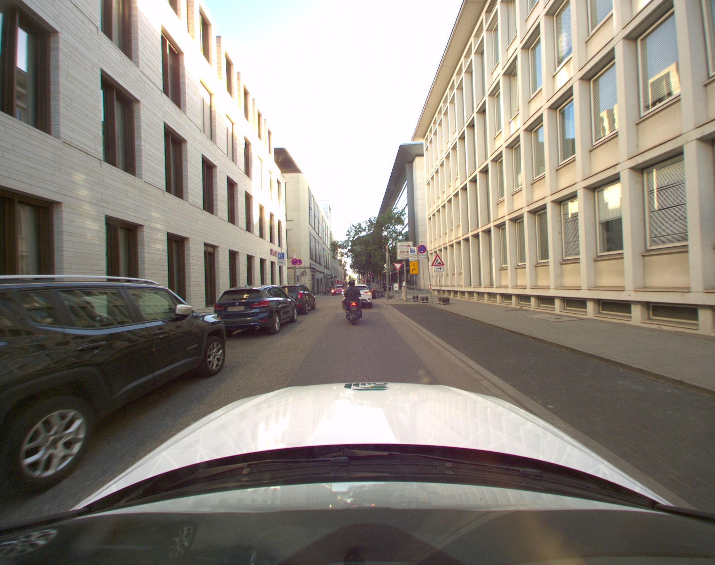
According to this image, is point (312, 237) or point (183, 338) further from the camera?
point (312, 237)

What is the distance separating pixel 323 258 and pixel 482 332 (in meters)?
51.5

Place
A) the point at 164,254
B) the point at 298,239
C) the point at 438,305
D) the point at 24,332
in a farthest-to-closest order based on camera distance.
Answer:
the point at 298,239 > the point at 438,305 > the point at 164,254 > the point at 24,332

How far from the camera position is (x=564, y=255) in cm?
914

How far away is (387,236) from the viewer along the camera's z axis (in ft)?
128

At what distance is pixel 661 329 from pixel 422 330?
545 centimetres

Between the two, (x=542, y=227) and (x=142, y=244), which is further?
(x=542, y=227)

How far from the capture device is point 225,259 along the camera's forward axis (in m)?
14.3

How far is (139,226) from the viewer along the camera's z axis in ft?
29.0

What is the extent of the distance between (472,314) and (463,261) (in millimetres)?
7065

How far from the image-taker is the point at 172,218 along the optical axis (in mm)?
10285

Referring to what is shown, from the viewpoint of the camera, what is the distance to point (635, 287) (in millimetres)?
6646

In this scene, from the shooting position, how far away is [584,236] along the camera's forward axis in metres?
7.97

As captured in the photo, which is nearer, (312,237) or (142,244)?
(142,244)

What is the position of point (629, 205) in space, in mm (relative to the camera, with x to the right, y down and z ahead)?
(6663, -1847, 6679)

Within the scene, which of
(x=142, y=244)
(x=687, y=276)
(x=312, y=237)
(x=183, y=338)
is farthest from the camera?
(x=312, y=237)

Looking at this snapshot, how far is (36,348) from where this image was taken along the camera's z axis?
2109mm

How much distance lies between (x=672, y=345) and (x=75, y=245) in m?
13.0

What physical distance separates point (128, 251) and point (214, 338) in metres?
6.79

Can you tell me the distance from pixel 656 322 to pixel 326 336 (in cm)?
804

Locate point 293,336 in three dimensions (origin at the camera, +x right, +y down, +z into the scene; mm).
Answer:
(-2054, 1640, 7937)

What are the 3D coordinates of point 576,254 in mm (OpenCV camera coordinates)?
(6937, -835, 8677)

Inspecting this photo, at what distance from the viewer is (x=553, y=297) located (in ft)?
31.8
